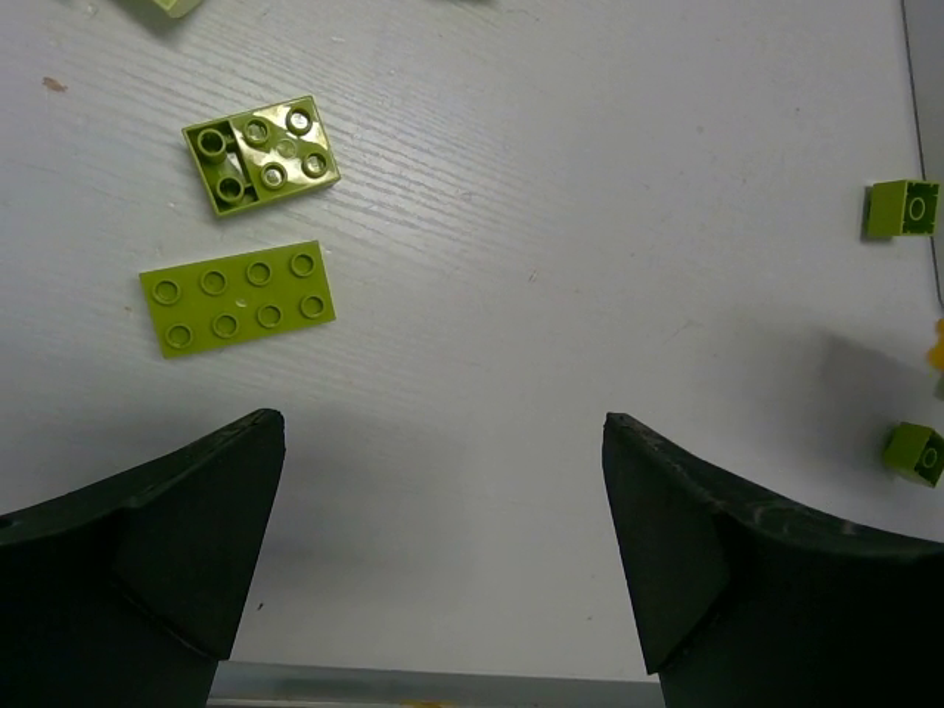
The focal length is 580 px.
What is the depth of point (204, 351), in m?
0.228
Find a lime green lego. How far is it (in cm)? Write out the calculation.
Location: (251, 295)
Edges: (153, 316), (326, 279)
Apparent size = √((326 − 153)² + (316 − 279)²) = 177 px
Real size ≈ 6.2 cm
Distance = focal length × real size / apparent size = 580 × 6.2 / 177 = 20.3 cm
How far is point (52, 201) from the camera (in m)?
0.203
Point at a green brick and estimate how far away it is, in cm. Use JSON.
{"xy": [903, 207], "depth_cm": 33.0}
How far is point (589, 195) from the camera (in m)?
0.280
